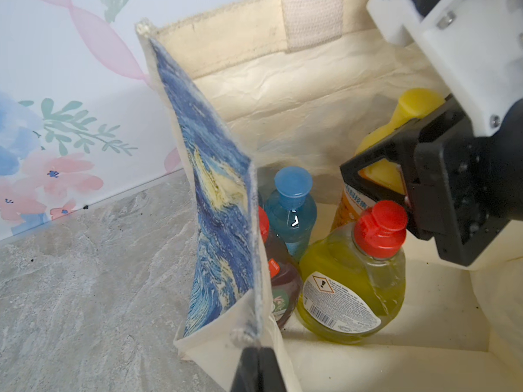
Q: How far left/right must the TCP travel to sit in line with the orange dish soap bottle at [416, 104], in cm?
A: It's 9.7 cm right.
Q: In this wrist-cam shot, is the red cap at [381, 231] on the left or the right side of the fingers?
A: Going by the photo, right.
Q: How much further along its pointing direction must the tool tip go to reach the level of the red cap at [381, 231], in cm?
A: Roughly 8.5 cm ahead of the tips.
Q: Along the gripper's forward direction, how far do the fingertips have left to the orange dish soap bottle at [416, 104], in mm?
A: Roughly 121 mm.
